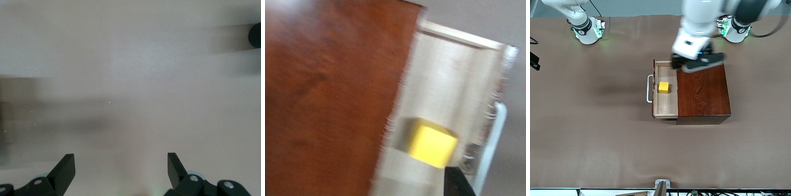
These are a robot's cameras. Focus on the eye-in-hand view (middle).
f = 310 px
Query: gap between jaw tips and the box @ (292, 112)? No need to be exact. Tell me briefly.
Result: It's 24cm.
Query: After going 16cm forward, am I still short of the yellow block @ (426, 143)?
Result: yes
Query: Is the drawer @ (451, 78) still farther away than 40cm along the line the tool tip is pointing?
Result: no
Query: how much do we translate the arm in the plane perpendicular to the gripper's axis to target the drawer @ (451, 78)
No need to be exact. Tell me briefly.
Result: 13cm to the right and 2cm up in the tool frame.
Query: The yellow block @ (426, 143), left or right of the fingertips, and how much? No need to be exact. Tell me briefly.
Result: 9cm to the right or so.
